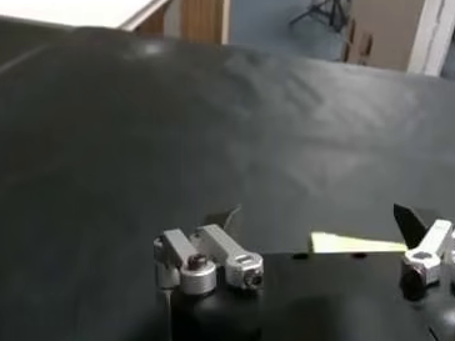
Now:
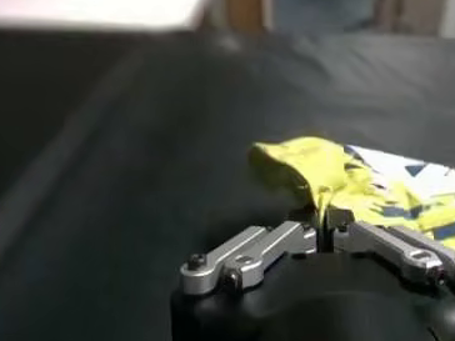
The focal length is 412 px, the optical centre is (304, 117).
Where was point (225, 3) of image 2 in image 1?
[181, 22]
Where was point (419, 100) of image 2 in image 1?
[362, 137]
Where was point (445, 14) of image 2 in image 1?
[411, 59]
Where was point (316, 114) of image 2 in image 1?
[234, 141]
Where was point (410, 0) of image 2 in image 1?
[378, 43]
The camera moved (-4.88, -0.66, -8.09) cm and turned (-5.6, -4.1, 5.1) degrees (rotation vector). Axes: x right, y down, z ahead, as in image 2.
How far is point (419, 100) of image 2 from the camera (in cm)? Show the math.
In image 1: (362, 137)
Lens distortion: small
With the camera's turn undone = (362, 137) rotated by (5.6, 4.1, -5.1) degrees = (392, 90)
Shift in x = 392 − 419 = -27 px
Pixels from centre = 392 − 304 = 88 px
Depth = (focal length × move right − pixels from centre × move ahead) / shift = (412 × (-4.88) − 88 × (-8.09)) / (-27) = (-2010.56 − (-711.92)) / (-27) = -1298.64 / (-27) = 48.1 cm
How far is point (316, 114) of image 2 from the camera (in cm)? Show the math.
In image 1: (234, 141)
Lens distortion: small
With the camera's turn undone = (234, 141) rotated by (5.6, 4.1, -5.1) degrees = (265, 105)
Shift in x = 265 − 316 = -51 px
Pixels from centre = 265 − 304 = -39 px
Depth = (focal length × move right − pixels from centre × move ahead) / shift = (412 × (-4.88) − (-39) × (-8.09)) / (-51) = (-2010.56 − 315.51) / (-51) = -2326.07 / (-51) = 45.6 cm
